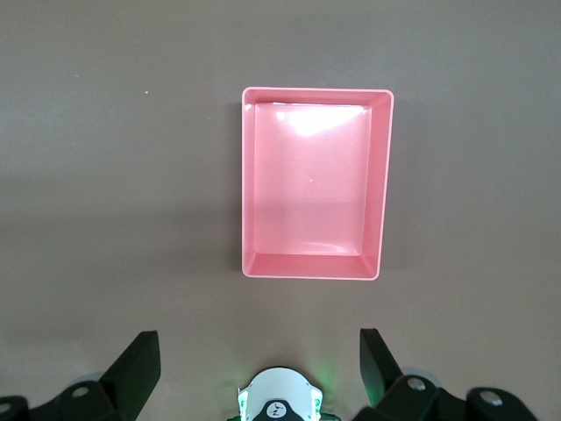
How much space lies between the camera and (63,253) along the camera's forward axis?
705 mm

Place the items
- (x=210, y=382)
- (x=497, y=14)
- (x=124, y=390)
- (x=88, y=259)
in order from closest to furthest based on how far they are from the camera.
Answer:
1. (x=124, y=390)
2. (x=497, y=14)
3. (x=88, y=259)
4. (x=210, y=382)

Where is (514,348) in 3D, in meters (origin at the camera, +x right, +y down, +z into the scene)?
(0.502, 0.295, 0.725)

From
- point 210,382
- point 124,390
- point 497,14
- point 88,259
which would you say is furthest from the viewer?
point 210,382

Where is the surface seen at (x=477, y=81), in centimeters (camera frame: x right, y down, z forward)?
(35.5, -23.8, 61.3)

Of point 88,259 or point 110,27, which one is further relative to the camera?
point 88,259

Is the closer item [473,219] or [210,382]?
[473,219]

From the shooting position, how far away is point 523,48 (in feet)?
1.967

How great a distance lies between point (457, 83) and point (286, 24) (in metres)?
0.329

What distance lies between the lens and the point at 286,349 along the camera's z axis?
739mm

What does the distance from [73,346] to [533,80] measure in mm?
1081

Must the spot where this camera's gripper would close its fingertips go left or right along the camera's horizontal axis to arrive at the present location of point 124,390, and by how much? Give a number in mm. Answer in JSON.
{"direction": "left", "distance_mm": 44}

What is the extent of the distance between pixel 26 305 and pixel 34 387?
0.206m

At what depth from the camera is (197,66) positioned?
2.035ft

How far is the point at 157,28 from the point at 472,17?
0.562 meters

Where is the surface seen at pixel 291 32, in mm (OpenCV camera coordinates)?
(16, -321, 605)

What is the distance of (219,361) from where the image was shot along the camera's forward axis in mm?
750

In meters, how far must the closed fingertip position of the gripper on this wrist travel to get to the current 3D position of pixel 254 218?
0.520

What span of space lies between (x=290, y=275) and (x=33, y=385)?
67.8 centimetres

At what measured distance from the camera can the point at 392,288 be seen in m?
0.703

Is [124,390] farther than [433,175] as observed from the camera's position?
No

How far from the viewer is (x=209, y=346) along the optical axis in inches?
29.24

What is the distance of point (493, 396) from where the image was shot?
95mm

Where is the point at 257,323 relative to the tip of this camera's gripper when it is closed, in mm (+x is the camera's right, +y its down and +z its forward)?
(-43, 179, 563)

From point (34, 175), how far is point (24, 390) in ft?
1.669

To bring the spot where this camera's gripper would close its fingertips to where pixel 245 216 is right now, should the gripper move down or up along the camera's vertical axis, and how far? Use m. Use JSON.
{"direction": "up", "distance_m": 0.052}

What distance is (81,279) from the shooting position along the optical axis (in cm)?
71.6
